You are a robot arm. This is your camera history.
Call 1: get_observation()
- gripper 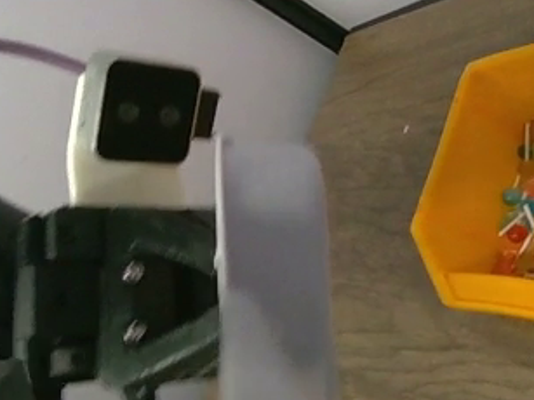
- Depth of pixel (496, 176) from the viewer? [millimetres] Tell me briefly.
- 512 millimeters or so.
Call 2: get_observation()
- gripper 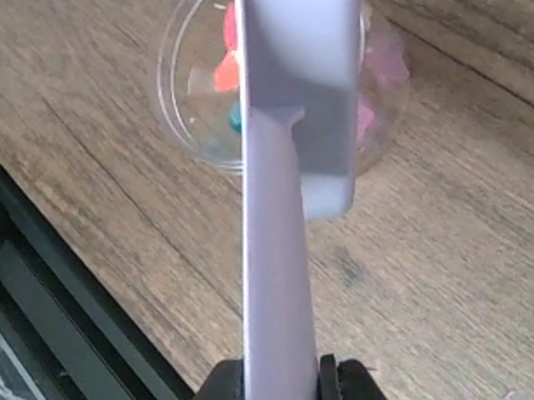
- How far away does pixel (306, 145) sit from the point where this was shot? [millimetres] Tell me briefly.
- 141 millimeters.
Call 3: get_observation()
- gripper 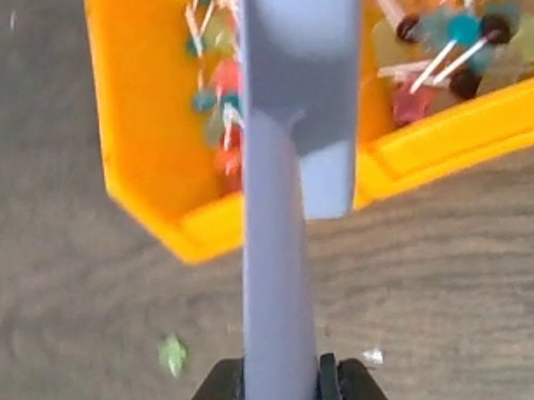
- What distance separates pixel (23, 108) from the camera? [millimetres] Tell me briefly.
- Estimated at 544 millimeters.
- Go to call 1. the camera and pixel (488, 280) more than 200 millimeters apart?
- yes
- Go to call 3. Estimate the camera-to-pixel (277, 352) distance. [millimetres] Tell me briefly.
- 86 millimeters or so.
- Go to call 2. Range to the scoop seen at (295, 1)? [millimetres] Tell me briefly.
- The depth is 120 millimeters.
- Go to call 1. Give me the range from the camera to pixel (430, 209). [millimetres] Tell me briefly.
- 487 millimeters or so.
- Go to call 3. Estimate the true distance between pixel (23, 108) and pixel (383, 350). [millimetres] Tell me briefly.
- roughly 358 millimeters
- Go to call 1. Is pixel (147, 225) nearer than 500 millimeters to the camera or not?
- yes
